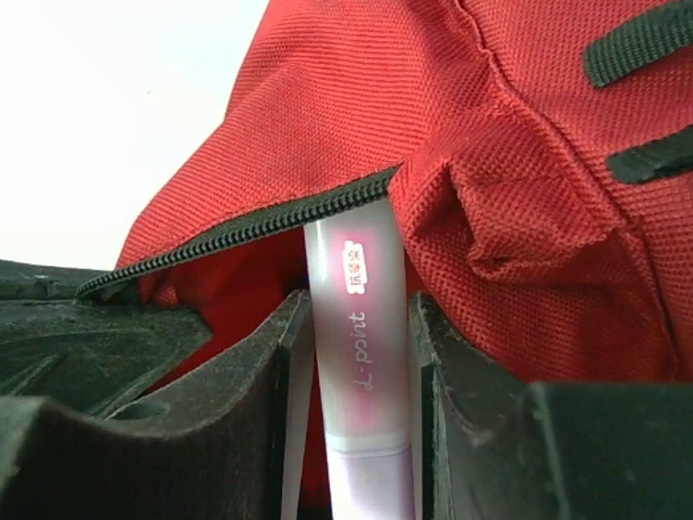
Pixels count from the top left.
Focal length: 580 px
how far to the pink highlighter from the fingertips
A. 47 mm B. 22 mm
B
